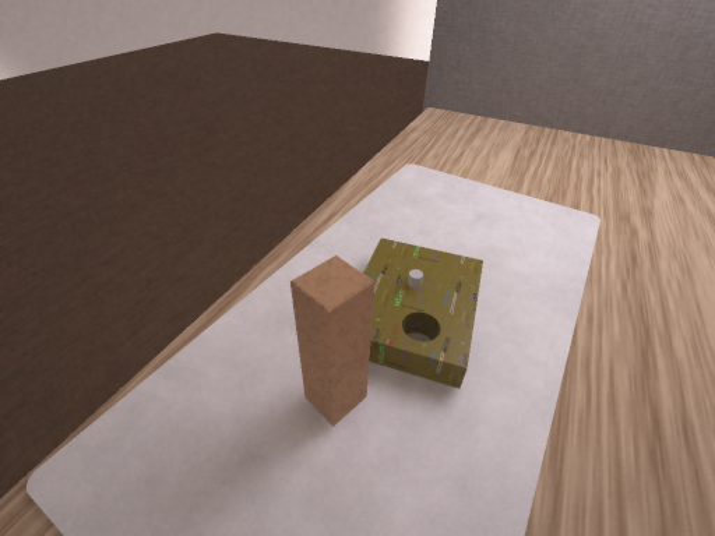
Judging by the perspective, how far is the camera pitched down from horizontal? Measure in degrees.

41

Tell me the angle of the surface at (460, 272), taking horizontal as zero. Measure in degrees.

0

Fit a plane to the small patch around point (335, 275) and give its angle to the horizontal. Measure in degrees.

0

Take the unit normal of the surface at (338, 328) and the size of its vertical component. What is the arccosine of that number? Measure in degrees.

90

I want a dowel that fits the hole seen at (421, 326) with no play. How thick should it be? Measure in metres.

0.03

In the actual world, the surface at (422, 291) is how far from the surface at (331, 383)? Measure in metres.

0.14

